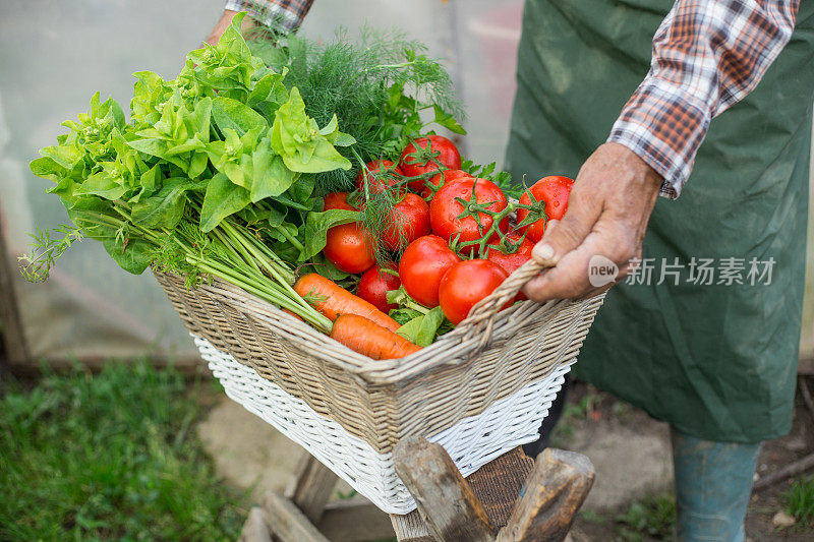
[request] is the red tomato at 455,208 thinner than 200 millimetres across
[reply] Yep
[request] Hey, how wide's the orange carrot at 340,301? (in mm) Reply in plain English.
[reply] Around 33 millimetres, I'd say.
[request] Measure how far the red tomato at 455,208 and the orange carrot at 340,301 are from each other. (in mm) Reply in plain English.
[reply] Just about 148 millimetres.
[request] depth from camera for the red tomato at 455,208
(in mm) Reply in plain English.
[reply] I'd say 1053 millimetres.
